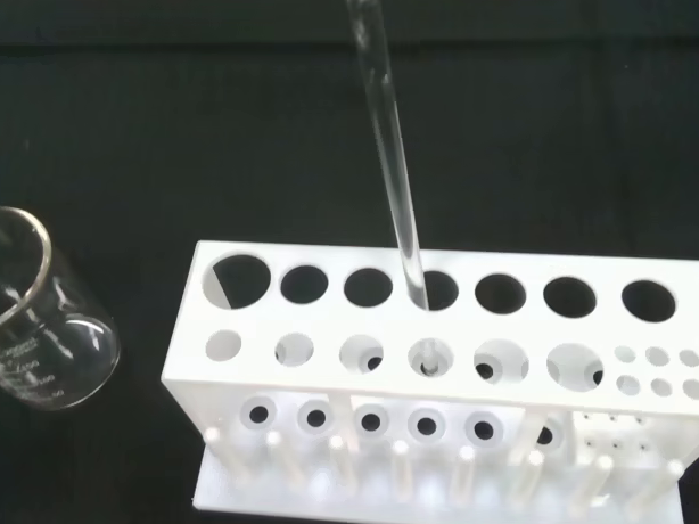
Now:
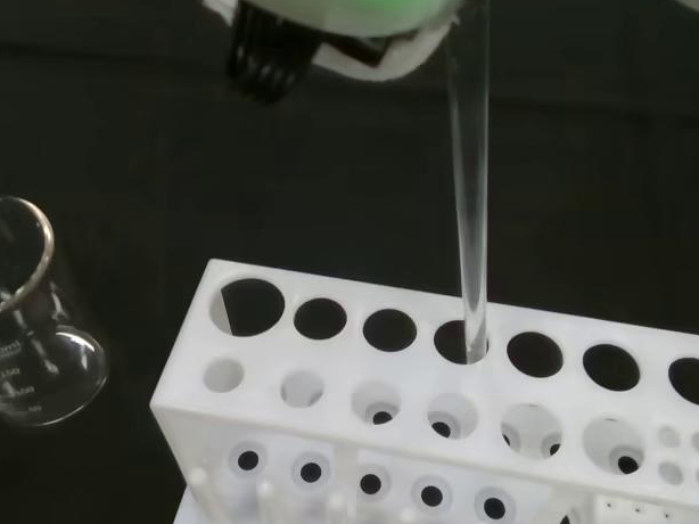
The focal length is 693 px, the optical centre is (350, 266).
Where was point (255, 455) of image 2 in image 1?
[264, 408]
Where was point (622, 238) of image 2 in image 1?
[584, 166]
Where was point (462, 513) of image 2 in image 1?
[455, 437]
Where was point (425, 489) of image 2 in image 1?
[420, 421]
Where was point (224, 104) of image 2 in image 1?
[192, 77]
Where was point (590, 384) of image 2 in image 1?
[550, 314]
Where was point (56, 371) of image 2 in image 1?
[71, 356]
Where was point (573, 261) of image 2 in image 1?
[539, 194]
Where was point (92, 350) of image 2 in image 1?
[102, 332]
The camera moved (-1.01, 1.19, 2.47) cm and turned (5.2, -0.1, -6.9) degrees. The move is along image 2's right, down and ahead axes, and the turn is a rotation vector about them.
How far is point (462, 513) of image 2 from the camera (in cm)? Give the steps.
Match in image 1: (455, 437)
Lens distortion: small
With the camera's turn undone = (455, 437) rotated by (-5.2, 0.1, 6.9) degrees = (433, 517)
Parallax in x = 433 - 462 = -29 px
Pixels from centre = 433 - 350 = 83 px
Depth = (focal length * move right - pixels from centre * move ahead) / parallax = (693 * (-1.01) - 83 * 2.47) / (-29) = (-699.93 - 205.01) / (-29) = -904.94 / (-29) = 31.2 cm
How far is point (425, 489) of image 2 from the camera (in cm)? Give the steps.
Match in image 1: (420, 421)
Lens distortion: small
With the camera's turn undone = (420, 421) rotated by (-5.2, 0.1, 6.9) degrees = (400, 496)
Parallax in x = 400 - 425 = -25 px
Pixels from centre = 400 - 350 = 50 px
Depth = (focal length * move right - pixels from centre * move ahead) / parallax = (693 * (-1.01) - 50 * 2.47) / (-25) = (-699.93 - 123.5) / (-25) = -823.43 / (-25) = 32.9 cm
